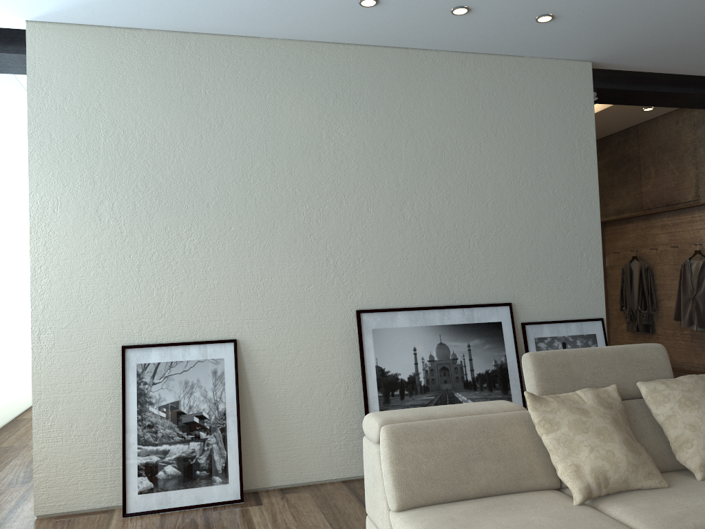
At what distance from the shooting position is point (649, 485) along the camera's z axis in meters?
2.54

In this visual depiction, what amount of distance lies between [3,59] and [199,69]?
132 cm

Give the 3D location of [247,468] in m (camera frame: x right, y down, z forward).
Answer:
(-0.68, 1.32, 3.95)

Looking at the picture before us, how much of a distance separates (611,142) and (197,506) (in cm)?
609

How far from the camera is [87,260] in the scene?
12.3 ft

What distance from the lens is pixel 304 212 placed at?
4.13m

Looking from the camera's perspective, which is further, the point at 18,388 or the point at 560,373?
the point at 18,388

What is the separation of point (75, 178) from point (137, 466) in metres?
1.79

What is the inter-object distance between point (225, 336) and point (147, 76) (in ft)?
5.69

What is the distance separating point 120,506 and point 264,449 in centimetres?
92

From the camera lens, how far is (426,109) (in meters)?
4.40

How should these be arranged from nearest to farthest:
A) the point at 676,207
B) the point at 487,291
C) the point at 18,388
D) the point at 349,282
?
the point at 349,282 → the point at 487,291 → the point at 676,207 → the point at 18,388

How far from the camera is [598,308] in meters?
4.70

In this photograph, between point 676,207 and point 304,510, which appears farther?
point 676,207

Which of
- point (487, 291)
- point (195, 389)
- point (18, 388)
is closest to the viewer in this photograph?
point (195, 389)

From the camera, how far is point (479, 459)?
259 cm

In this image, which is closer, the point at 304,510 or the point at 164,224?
the point at 304,510

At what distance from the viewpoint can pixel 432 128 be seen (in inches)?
173

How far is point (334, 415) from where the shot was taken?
13.5 feet

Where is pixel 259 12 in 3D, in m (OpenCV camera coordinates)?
(-0.57, -1.54, 3.75)

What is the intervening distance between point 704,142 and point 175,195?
199 inches

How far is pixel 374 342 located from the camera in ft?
13.6

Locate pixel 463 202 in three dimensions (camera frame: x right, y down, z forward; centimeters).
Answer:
(81, -45, 444)
